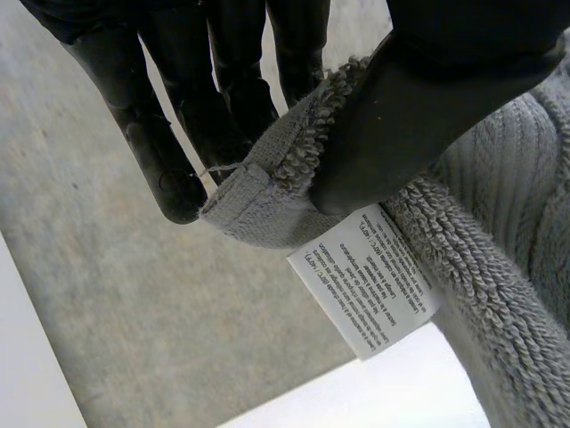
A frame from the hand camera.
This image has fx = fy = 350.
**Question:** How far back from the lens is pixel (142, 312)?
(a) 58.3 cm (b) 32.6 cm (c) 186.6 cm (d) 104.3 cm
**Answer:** (a) 58.3 cm

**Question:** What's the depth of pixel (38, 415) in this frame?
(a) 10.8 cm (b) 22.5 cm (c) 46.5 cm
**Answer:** (c) 46.5 cm

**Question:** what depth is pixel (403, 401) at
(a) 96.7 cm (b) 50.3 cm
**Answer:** (b) 50.3 cm

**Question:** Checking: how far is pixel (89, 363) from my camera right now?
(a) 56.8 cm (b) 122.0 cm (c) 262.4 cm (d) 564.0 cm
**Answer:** (a) 56.8 cm

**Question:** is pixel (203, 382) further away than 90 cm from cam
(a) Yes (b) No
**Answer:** (b) No

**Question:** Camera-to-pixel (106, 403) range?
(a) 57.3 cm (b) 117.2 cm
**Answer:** (a) 57.3 cm

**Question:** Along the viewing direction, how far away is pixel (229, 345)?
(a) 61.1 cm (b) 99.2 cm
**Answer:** (a) 61.1 cm

